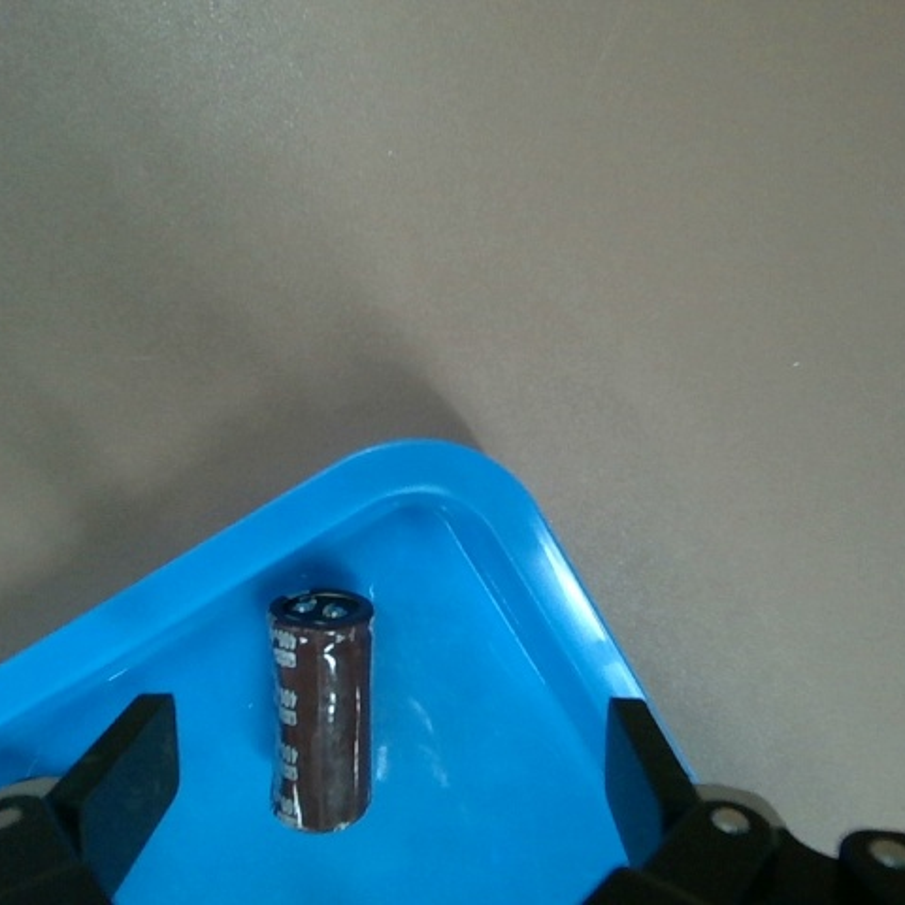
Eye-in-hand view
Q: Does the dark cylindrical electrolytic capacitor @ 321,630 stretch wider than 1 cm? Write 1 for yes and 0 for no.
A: 1
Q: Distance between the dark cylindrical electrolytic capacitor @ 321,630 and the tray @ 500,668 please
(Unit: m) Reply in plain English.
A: Straight-line distance, the dark cylindrical electrolytic capacitor @ 321,630 to the tray @ 500,668: 0.066 m.
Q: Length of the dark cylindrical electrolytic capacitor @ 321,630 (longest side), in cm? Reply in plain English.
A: The span of the dark cylindrical electrolytic capacitor @ 321,630 along its longest direction is 6.5 cm.
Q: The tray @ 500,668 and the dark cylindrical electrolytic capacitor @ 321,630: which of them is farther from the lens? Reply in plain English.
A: Of the tray @ 500,668 and the dark cylindrical electrolytic capacitor @ 321,630, the one farther from the camera is the tray.
